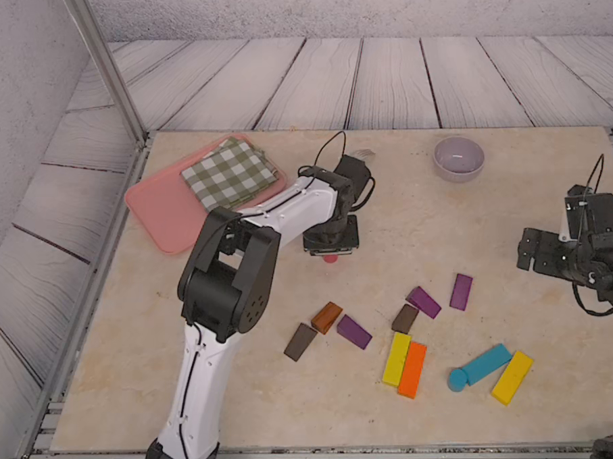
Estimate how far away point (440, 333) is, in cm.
91.1
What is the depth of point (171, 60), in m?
1.12
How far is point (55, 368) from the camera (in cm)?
92.2
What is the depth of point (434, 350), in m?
0.89
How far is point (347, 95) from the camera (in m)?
1.20
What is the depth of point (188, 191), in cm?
111.5
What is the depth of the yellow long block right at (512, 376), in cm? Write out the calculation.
Opposite edges: (499, 401), (524, 351)
Real span ~ 9.2 cm
Span in pixels = sqrt((524 - 499)**2 + (401 - 351)**2) = 56 px
Focal length ~ 510 px
Distance from the camera = focal length * real span / span in pixels = 510 * 9.2 / 56 = 83.8 cm
